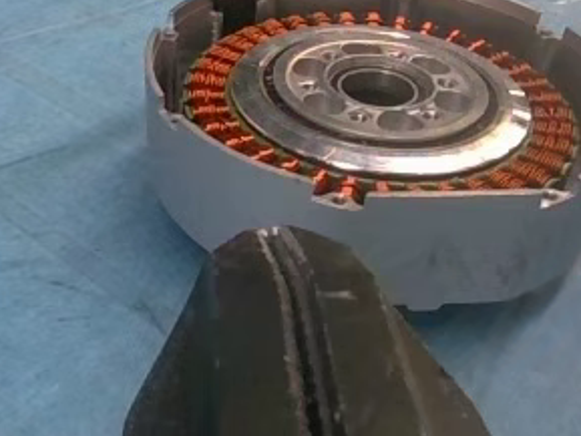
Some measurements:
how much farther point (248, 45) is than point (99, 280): 2.6 centimetres.
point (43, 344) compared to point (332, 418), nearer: Point (332, 418).
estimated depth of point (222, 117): 15.2 centimetres.
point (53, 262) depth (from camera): 15.2 centimetres.
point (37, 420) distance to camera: 12.3 centimetres.
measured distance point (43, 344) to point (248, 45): 8.0 centimetres.
